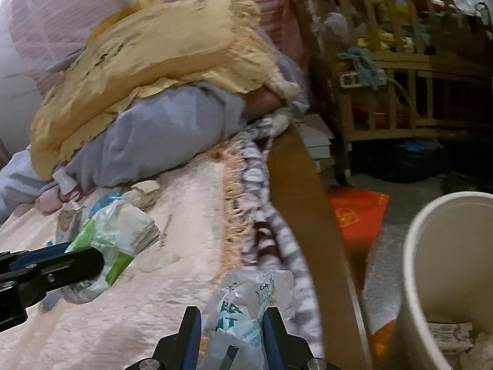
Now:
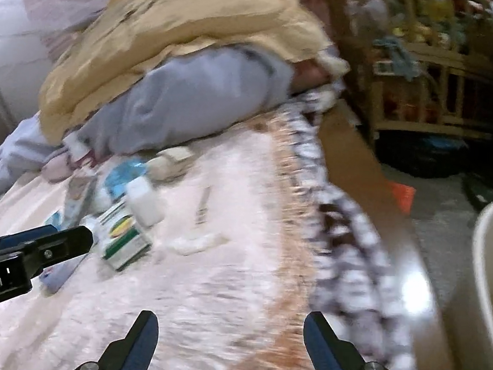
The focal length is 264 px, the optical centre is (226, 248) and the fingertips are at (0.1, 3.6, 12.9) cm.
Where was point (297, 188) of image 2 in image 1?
[237, 210]
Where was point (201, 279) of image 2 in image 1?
[157, 290]
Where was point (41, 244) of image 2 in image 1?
[44, 268]
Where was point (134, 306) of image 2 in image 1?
[109, 314]
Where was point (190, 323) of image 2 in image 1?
[147, 323]
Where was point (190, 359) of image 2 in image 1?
[145, 351]
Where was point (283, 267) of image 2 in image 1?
[217, 277]
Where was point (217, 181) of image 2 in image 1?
[177, 209]
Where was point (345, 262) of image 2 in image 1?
[267, 269]
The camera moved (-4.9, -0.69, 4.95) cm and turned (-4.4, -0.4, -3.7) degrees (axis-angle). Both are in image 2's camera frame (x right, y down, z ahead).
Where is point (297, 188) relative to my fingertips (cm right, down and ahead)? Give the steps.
In image 1: (237, 210)
Lens distortion: small
With the camera's turn undone = (237, 210) rotated by (4.4, 0.4, 3.7) degrees = (242, 190)
Parallax in x = 242 − 297 = -55 px
Pixels from centre = 242 − 226 = 16 px
Depth = (focal length × move right − pixels from centre × move ahead) ÷ parallax = (264 × (-4.9) − 16 × 4.95) ÷ (-55) = (-1293.6 − 79.2) ÷ (-55) = -1372.8 ÷ (-55) = 25.0 cm
Right of the camera ≈ 6.9 cm
Down from the camera ≈ -5.9 cm
From the fingertips = (right, down, depth) − fingertips = (6.9, -5.9, 25.0) − (0.1, 3.6, 12.9) = (6.8, -9.5, 12.1) cm
Between the fingers? no
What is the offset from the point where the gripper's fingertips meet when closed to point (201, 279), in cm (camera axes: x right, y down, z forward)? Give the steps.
In image 1: (157, 290)
Lens distortion: too large to triangulate
Estimated depth ≈ 21.0 cm
Right of the camera = (x − centre x) × depth ÷ focal length = (201 − 226) × 21.0 ÷ 264 = -2.0 cm
Down from the camera = (y − centre y) × depth ÷ focal length = (279 − 248) × 21.0 ÷ 264 = 2.5 cm
From the fingertips = (right, down, depth) − fingertips = (-2.0, 2.5, 21.0) − (0.1, 3.6, 12.9) = (-2.1, -1.1, 8.1) cm
Between the fingers? no
